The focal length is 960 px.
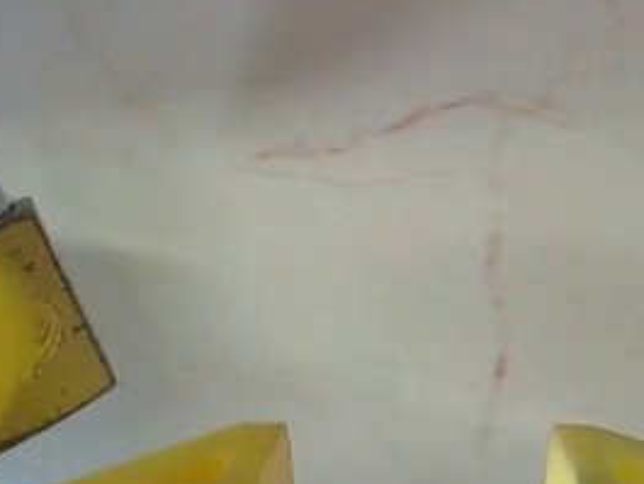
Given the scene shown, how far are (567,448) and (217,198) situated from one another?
0.236ft

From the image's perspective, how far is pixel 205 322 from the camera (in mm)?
149

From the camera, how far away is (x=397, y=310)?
13.2 cm

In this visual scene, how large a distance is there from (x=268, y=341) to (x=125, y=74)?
45mm

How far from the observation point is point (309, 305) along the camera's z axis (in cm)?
13.9

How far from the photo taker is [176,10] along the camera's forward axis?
0.452 feet

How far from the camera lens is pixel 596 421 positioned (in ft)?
0.397

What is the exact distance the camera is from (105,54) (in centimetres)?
14.6

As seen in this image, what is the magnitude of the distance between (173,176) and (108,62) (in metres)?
0.020

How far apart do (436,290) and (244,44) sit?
0.142 ft

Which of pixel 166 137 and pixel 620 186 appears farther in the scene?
pixel 166 137

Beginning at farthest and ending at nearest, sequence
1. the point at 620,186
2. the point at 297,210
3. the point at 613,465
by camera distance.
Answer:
the point at 297,210 → the point at 620,186 → the point at 613,465

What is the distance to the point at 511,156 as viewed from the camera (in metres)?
0.117

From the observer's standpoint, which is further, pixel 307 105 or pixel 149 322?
pixel 149 322

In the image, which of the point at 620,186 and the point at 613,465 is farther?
the point at 620,186

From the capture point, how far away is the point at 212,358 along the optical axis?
0.493ft

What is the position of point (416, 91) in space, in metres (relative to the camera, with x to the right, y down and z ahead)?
(0.012, -0.019, 0.122)

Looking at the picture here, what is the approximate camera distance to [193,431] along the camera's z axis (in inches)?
6.14

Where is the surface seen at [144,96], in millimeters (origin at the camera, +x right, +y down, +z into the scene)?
(-26, -22, 144)

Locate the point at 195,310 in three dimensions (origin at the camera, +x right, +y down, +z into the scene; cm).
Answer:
(-1.9, 1.0, 15.0)

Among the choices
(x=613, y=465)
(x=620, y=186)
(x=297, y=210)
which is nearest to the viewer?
(x=613, y=465)

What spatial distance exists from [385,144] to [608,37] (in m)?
0.033

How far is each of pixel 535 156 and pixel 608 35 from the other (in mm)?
17
